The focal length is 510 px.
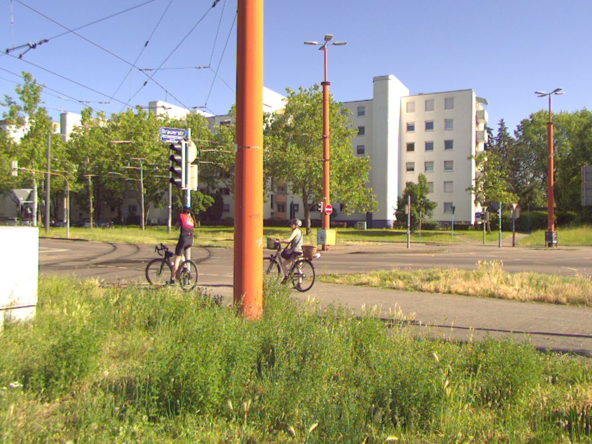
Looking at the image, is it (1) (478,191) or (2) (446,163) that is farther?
(2) (446,163)

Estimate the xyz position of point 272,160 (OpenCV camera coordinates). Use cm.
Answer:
(-264, -659, 5626)

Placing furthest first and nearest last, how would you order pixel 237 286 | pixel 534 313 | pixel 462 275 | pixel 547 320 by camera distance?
pixel 462 275 → pixel 534 313 → pixel 547 320 → pixel 237 286

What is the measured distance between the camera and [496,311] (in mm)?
8864

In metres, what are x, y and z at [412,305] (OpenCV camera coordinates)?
(2.08, 1.43, 9.25)

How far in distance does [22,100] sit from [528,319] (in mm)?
48179

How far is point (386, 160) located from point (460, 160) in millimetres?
10048

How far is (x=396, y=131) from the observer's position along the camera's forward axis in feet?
243

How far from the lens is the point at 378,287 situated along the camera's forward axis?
39.7ft

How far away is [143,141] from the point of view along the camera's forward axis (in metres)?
52.6

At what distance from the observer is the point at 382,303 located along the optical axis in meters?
9.44

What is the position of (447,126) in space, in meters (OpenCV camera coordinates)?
(20.82, -12.70, 71.36)

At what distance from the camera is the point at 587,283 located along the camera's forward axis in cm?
1049

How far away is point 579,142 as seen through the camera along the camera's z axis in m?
78.8

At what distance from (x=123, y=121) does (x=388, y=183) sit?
3612 cm

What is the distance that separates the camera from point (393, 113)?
2863 inches

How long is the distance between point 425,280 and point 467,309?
11.0 feet

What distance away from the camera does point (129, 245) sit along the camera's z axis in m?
31.0

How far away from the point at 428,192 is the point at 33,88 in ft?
167

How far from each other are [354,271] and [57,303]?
8.52 metres

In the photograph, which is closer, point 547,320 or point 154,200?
point 547,320

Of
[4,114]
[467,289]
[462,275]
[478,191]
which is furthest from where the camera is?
[478,191]

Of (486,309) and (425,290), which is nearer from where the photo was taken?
(486,309)
